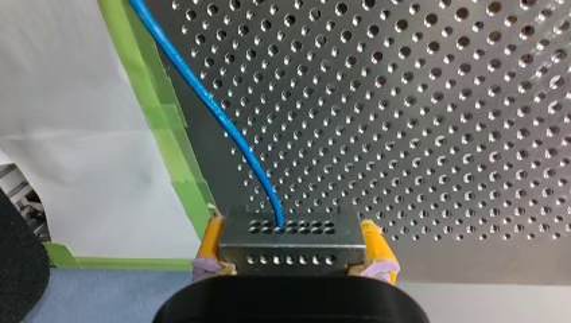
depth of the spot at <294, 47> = 32.5 cm
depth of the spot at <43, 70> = 42.0 cm
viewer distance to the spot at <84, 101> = 42.4 cm
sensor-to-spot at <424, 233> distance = 40.0 cm
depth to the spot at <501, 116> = 31.3 cm
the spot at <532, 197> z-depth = 34.6 cm
